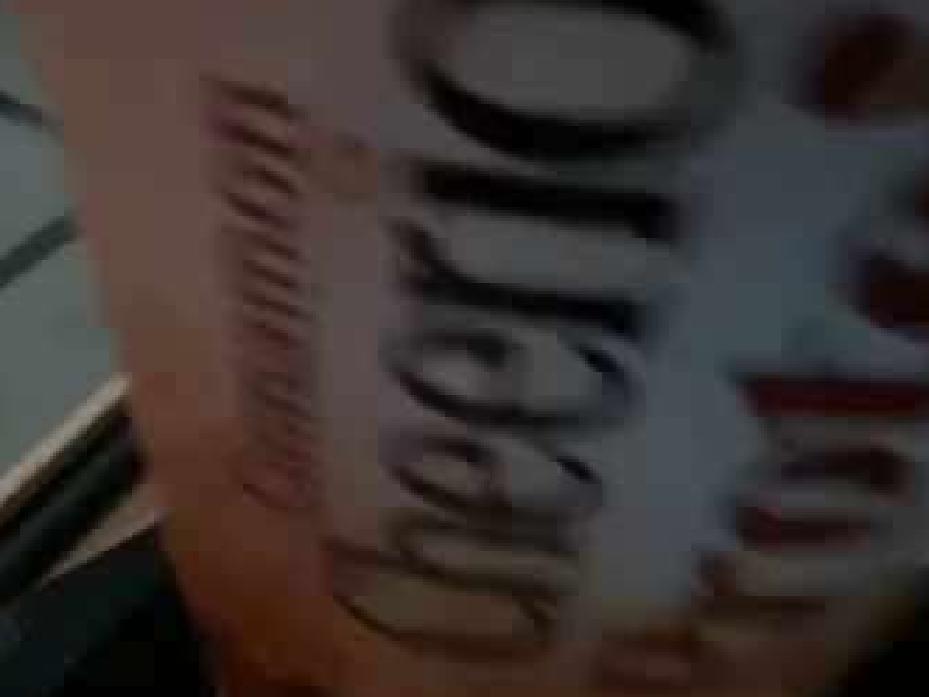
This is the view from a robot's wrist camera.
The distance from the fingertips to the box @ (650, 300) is 0.06m.
